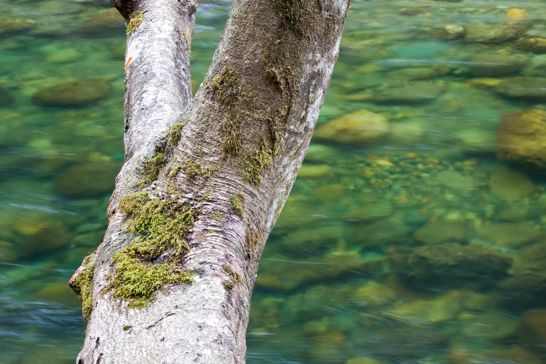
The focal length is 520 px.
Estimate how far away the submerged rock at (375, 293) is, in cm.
388.1
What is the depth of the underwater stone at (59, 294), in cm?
393.6
